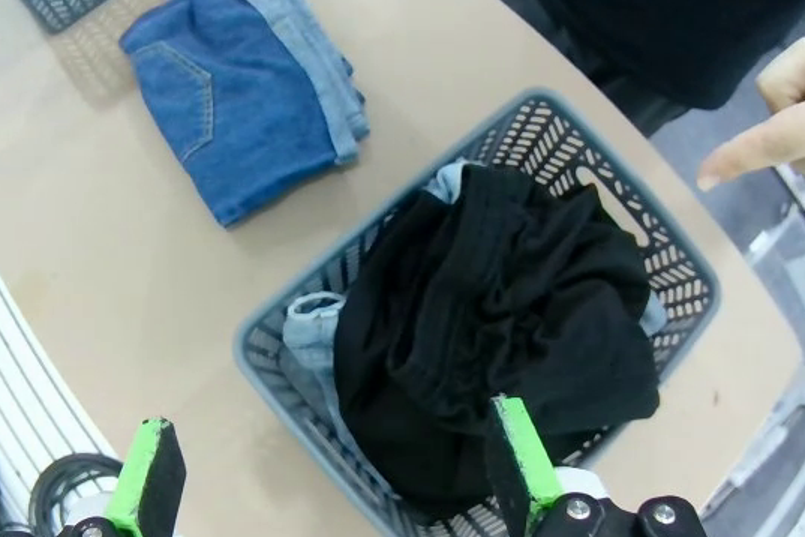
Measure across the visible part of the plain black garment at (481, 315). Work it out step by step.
True size: about 19.6 cm
Opposite edges: (419, 193), (550, 451)
Size in pixels = sqrt((550 - 419)^2 + (451 - 193)^2) = 289 px
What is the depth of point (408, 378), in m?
0.326
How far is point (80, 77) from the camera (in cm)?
50.8
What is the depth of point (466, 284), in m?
0.341
